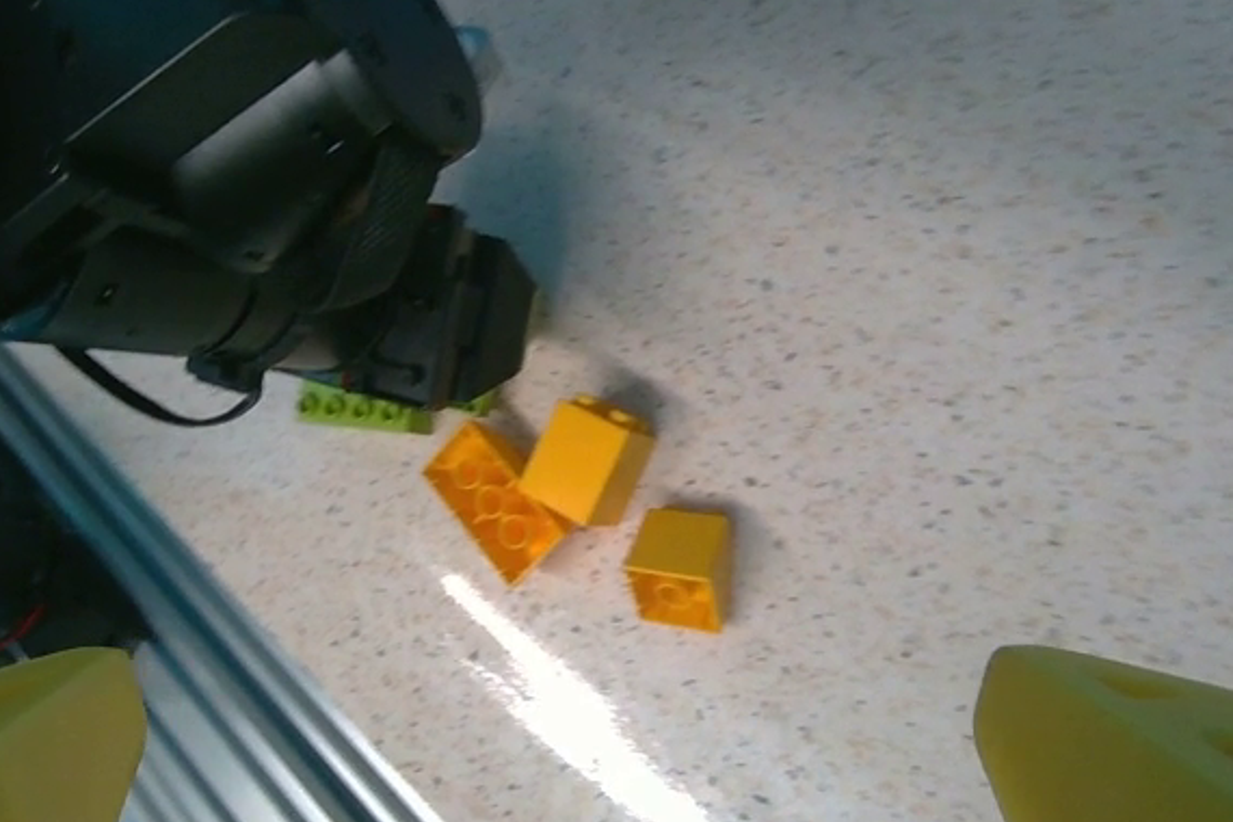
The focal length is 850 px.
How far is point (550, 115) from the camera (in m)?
0.377
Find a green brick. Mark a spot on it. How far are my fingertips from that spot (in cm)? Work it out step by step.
Where the fingertips would meet: pixel (556, 688), depth: about 9.3 cm
Green brick: pixel (327, 407), depth: about 37.9 cm
Ahead = object depth - fingertip depth = 37.9 - 9.3 = 28.6 cm
Right of the fingertips: about -9.8 cm
Down from the fingertips: about -2.0 cm
Total distance = sqrt(ahead^2 + right^2 + down^2) = sqrt(28.6^2 + (-9.8)^2 + (-2.0)^2) = 30.3 cm
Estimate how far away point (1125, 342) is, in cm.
26.6
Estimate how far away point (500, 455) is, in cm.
33.8
